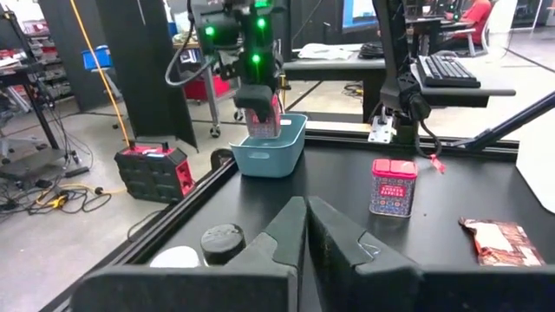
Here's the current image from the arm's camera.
What horizontal-and-vertical displacement aligns the gripper with the black lid (inches)?
That's 3 inches left and 5 inches down.

Quick check: fingertips to the black lid, along the approach axis, how far (inches)?
5 inches in the pointing direction.

How far must the fingertips go to be at the red spice box near (x=394, y=172) (inches)?
approx 14 inches

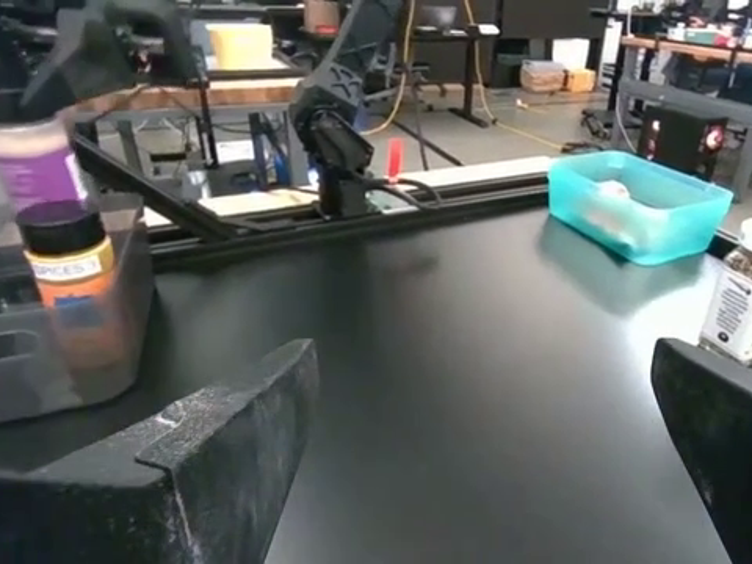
Quick check: fingertips to the purple label, along the approach axis, how far (inches)?
10 inches in the pointing direction.

